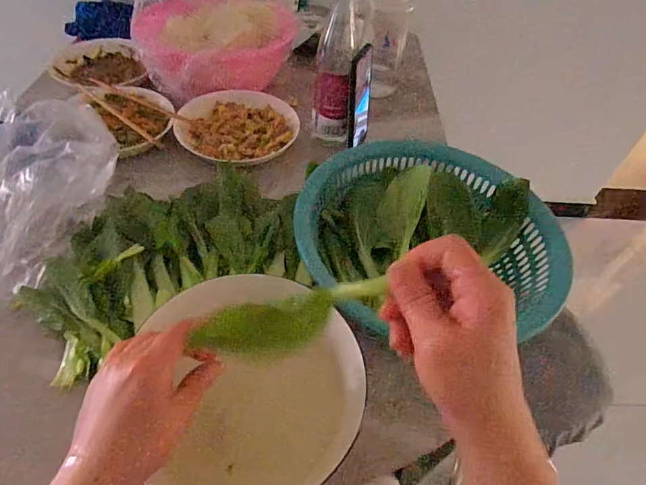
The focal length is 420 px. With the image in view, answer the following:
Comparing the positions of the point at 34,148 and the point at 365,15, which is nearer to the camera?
the point at 34,148

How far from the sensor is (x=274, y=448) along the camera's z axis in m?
0.355

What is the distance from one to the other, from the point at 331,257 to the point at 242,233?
0.114m

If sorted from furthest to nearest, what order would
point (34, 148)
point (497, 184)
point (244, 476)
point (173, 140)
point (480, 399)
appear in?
point (173, 140), point (497, 184), point (34, 148), point (244, 476), point (480, 399)

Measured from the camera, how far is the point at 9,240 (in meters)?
0.413

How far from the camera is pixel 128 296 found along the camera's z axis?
45.6 centimetres

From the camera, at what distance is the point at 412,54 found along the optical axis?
2.659ft

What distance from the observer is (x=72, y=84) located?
0.718m

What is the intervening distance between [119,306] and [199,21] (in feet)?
1.760

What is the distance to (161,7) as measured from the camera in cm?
72.6

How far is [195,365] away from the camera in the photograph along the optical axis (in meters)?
0.330

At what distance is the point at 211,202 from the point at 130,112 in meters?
0.285

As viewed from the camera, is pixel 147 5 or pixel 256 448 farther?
pixel 147 5

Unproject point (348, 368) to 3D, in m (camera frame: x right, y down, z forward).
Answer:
(0.023, 0.113, 0.378)

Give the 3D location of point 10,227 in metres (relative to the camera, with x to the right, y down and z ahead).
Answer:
(-0.304, -0.014, 0.408)

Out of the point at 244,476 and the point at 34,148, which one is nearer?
the point at 244,476

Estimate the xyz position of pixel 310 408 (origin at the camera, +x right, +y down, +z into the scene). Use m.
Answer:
(-0.011, 0.146, 0.371)

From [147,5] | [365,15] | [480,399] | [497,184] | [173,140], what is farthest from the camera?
[365,15]

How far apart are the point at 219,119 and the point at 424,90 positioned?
412 millimetres

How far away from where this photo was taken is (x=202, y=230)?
0.512 m

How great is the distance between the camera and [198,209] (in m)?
0.532

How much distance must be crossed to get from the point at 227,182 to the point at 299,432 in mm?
324

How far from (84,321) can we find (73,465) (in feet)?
0.681
